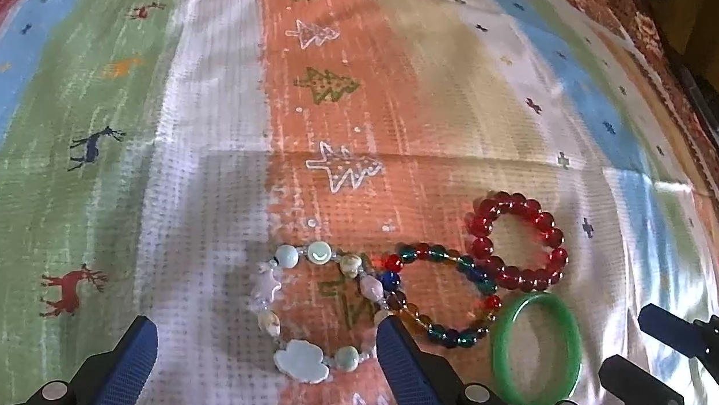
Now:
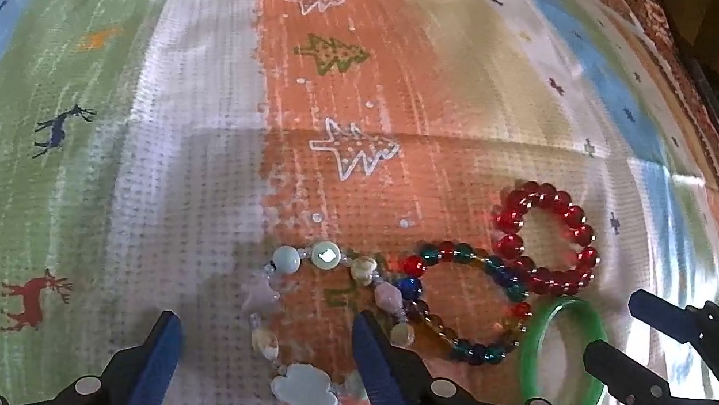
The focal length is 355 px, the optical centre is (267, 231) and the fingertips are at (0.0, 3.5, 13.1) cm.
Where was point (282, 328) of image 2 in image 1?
[283, 312]
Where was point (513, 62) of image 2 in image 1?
[491, 86]
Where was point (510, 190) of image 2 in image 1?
[482, 200]
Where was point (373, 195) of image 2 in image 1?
[359, 205]
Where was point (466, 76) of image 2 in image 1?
[445, 101]
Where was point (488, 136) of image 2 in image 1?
[463, 154]
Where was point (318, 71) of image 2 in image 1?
[314, 100]
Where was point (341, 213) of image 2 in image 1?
[332, 219]
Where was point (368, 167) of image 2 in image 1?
[355, 182]
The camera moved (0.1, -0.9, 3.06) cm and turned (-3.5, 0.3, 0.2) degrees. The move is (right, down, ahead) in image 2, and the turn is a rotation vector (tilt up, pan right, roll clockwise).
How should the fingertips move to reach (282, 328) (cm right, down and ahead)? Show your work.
Same point in image 1: (283, 312)
Lens distortion: small
Corrected for the turn = (283, 312) rotated by (3.5, -0.3, -0.2) degrees = (281, 289)
Disparity in y = 289 - 328 = -39 px
Pixels from centre = 289 - 231 = 58 px
Depth = (focal length × move down - pixels from centre × move ahead) / disparity = (355 × (-0.9) - 58 × 3.06) / (-39) = (-319.5 - 177.48) / (-39) = -496.98 / (-39) = 12.7 cm
Right of the camera = (x - centre x) × depth / focal length = (282 - 267) × 12.7 / 355 = 0.5 cm
Down from the camera = (y - centre y) × depth / focal length = (328 - 231) × 12.7 / 355 = 3.5 cm
From the fingertips = (right, down, depth) - fingertips = (0.5, 3.5, 12.7) - (0.0, 3.5, 13.1) = (0.5, 0.0, -0.4) cm
If I closed now, would that point be between the fingertips? yes
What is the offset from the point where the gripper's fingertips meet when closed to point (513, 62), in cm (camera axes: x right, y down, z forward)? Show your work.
Same point in image 1: (491, 86)
Lens distortion: too large to triangulate
Estimated depth ≈ 19.5 cm
Right of the camera ≈ 18.4 cm
Down from the camera ≈ -12.7 cm
From the fingertips = (right, down, depth) - fingertips = (18.4, -12.7, 19.5) - (0.0, 3.5, 13.1) = (18.4, -16.2, 6.4) cm
If I closed now, would that point be between the fingertips? no
